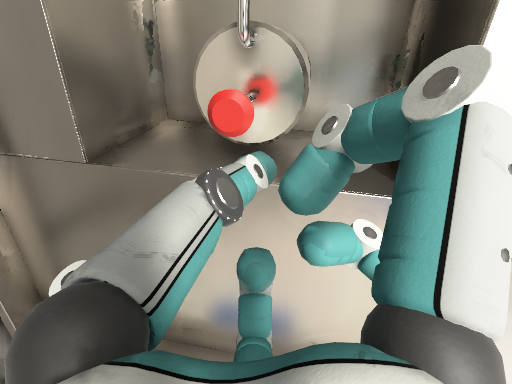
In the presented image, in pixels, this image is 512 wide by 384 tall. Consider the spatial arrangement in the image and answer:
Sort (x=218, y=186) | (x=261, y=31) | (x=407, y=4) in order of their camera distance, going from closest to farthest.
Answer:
(x=218, y=186), (x=261, y=31), (x=407, y=4)

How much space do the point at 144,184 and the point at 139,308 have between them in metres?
0.351

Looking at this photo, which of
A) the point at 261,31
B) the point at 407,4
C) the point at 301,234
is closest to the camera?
the point at 301,234

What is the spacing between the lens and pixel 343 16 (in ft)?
1.469

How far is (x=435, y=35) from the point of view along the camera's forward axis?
0.335 metres

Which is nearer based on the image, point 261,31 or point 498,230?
point 498,230

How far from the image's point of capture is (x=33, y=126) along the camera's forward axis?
36.3 centimetres

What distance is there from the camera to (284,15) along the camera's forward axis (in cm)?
46.2

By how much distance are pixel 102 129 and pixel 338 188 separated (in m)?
0.401

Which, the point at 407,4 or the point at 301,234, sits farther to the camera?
the point at 407,4

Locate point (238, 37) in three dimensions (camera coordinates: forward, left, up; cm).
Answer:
(28.4, 1.8, 15.5)

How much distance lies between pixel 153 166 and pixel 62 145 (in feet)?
0.392

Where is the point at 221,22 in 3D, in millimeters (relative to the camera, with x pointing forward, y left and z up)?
(483, 59, 289)

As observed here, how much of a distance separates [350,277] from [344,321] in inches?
3.46

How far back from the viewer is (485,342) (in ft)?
0.125

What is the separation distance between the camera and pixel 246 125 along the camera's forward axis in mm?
263

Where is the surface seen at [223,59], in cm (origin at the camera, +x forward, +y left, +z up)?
(32.1, 3.7, 15.0)

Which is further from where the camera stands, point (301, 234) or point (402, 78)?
point (402, 78)

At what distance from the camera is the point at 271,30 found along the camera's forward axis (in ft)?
0.986

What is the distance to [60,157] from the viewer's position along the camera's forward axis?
1.240ft

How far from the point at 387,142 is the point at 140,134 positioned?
0.490 metres

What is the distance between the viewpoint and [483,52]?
0.172 feet

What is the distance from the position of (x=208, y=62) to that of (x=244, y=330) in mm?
289
